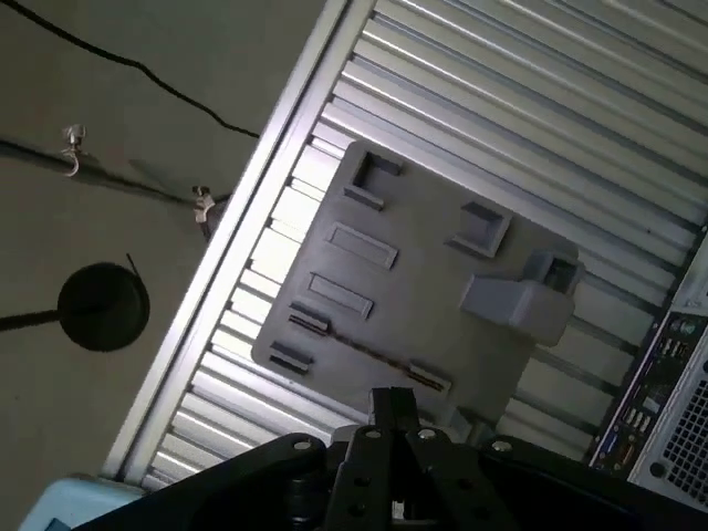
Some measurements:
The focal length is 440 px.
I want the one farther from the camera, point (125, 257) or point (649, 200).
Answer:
point (125, 257)
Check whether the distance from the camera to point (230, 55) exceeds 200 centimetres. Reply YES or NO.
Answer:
NO
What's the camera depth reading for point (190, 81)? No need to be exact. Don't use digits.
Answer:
one hundred sixteen centimetres
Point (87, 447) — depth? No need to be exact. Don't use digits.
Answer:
one hundred twenty centimetres
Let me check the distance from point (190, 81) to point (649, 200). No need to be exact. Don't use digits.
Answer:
one hundred thirteen centimetres
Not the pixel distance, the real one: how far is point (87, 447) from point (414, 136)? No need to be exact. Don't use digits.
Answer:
one hundred twenty-nine centimetres
